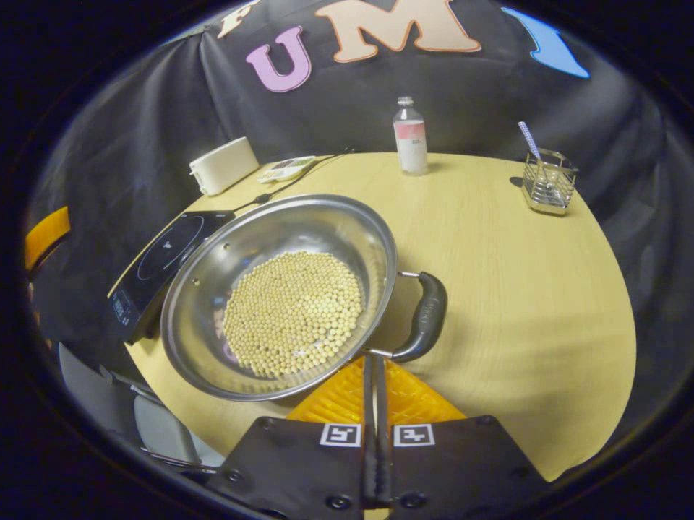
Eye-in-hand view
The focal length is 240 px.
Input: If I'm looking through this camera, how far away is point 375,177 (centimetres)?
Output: 48.4 cm
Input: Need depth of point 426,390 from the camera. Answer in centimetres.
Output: 9.9 cm
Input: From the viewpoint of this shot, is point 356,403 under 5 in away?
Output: yes
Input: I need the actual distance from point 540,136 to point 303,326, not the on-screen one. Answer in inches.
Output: 26.6 in
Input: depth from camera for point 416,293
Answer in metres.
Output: 0.245 m
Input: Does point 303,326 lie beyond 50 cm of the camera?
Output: no
